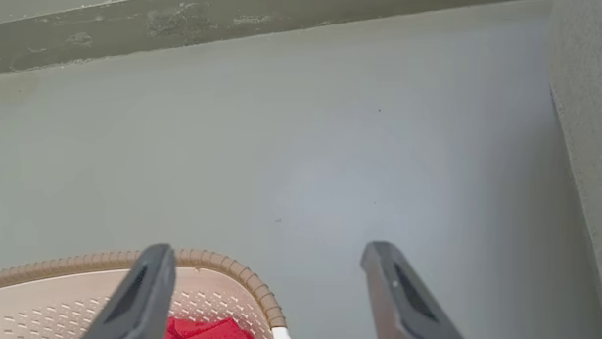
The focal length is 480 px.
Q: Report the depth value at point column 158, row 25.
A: Approx. 60.5 cm
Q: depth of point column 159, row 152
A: Approx. 53.8 cm
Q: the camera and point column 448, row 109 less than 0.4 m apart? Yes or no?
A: No
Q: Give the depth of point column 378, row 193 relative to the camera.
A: Approx. 46.8 cm
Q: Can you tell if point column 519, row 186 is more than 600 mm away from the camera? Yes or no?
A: No
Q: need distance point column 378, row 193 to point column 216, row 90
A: Approx. 23.7 cm
